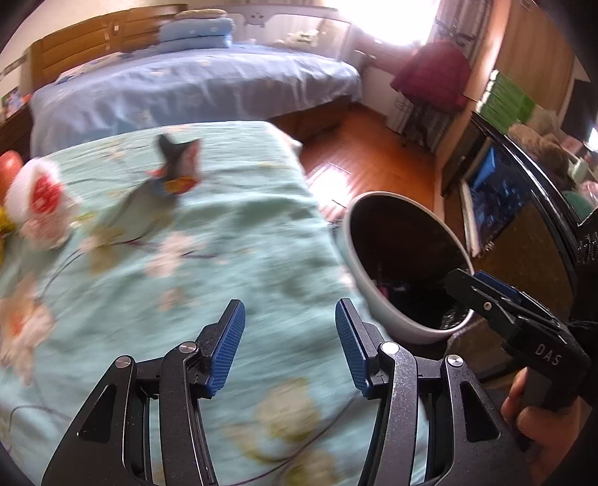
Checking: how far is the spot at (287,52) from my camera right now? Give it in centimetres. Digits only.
115.8

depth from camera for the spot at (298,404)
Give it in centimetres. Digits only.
11.0

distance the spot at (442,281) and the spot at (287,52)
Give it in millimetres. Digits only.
1633

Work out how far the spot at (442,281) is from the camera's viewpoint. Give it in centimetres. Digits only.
28.3

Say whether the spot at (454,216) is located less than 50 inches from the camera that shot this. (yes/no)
Yes.

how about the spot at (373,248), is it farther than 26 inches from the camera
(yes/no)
No.

